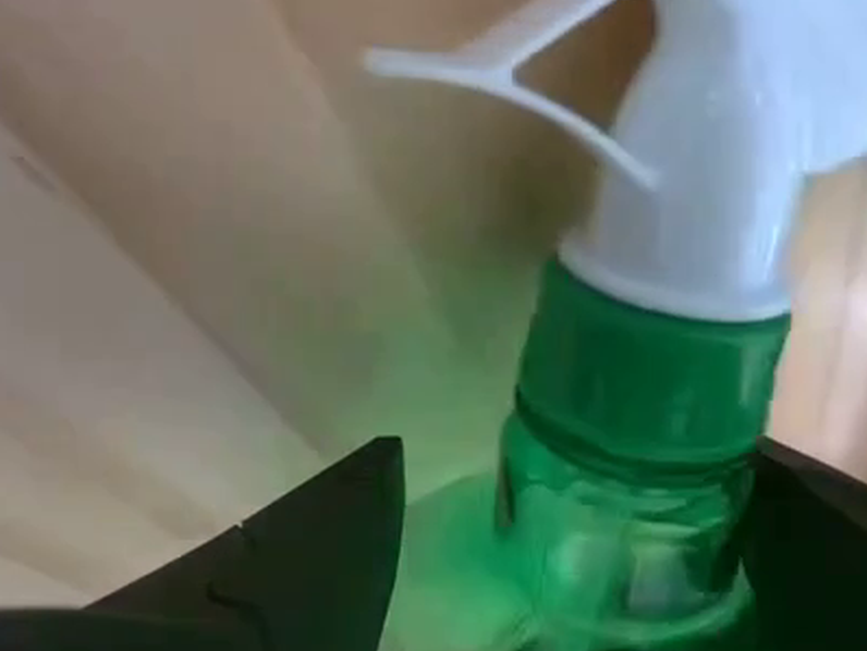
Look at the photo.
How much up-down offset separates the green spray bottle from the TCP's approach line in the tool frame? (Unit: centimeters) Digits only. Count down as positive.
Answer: -5.9
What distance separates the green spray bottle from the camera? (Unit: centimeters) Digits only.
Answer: 6.5
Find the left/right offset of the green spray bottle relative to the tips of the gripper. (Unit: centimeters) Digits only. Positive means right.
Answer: 1.9
